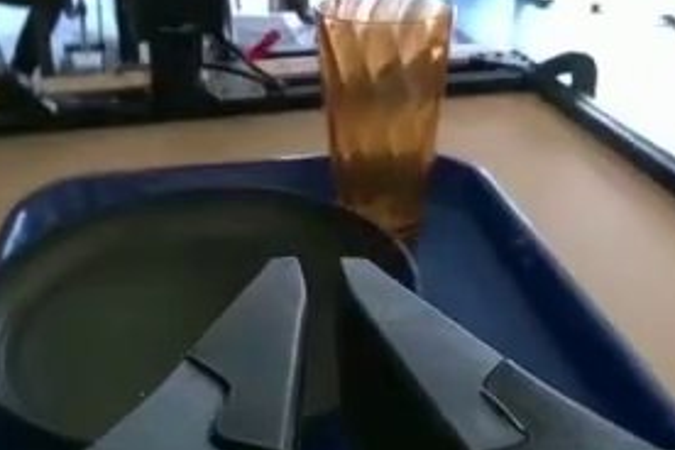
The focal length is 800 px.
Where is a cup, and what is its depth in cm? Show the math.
Location: (385, 99)
Edge pixels: (326, 118), (438, 118)
Apparent span = 438 - 326 = 112 px
True span: about 7.7 cm
Distance from the camera = focal length * true span / apparent span = 800 * 7.7 / 112 = 55.0 cm
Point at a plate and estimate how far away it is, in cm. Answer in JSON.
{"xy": [140, 319], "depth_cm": 48.5}
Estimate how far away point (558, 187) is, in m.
0.665
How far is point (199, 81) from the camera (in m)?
0.823
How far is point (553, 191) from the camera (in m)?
0.656
